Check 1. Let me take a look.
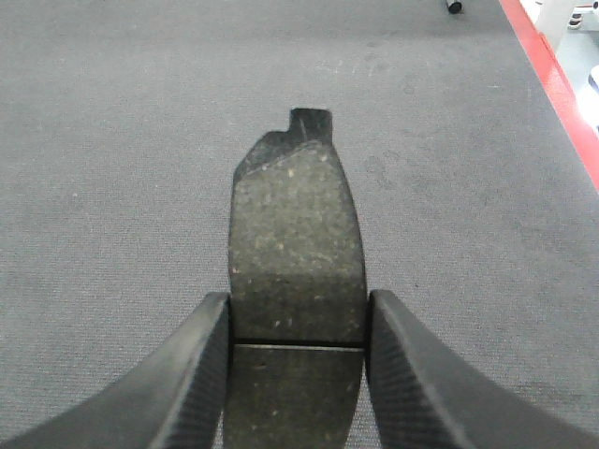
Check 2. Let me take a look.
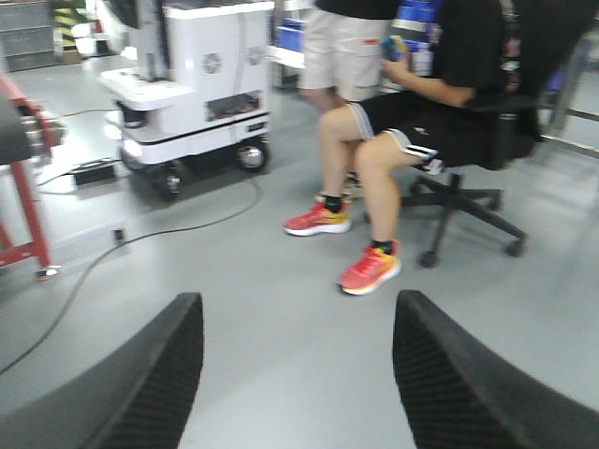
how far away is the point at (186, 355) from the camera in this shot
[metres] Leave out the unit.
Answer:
0.103
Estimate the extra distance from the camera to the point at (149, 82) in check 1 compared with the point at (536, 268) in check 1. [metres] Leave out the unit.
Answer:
0.171
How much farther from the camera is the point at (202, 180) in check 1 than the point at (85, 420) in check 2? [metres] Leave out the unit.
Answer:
0.366
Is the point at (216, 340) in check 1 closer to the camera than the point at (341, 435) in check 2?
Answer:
Yes.
